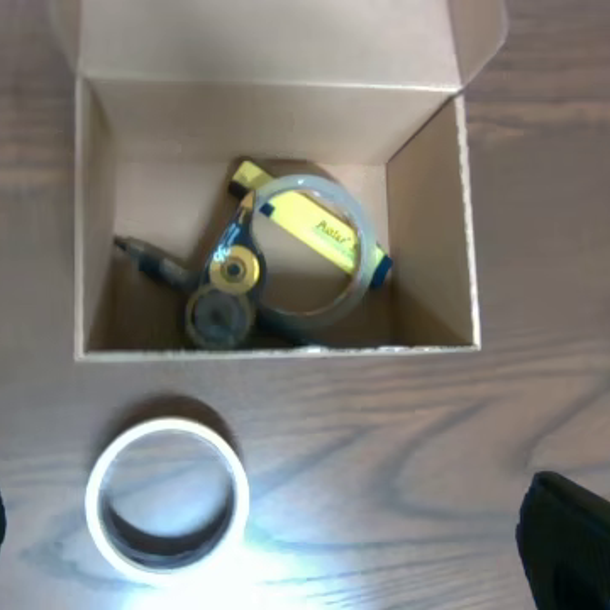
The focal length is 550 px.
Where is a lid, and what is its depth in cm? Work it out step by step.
Location: (378, 43)
Edges: (80, 45), (500, 45)
Size in pixels = 500 - 80 = 420 px
Physical size ≈ 19.8 cm
Depth = focal length · physical size / size in pixels = 550 · 19.8 / 420 = 25.9 cm
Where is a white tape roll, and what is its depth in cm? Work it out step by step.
Location: (153, 560)
Edges: (85, 501), (249, 501)
Size in pixels = 249 - 85 = 164 px
Physical size ≈ 9.2 cm
Depth = focal length · physical size / size in pixels = 550 · 9.2 / 164 = 30.9 cm
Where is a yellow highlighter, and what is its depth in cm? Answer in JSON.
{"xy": [299, 214], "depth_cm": 34.9}
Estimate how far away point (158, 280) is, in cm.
34.5
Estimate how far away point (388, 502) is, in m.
0.352
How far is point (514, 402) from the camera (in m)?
0.372
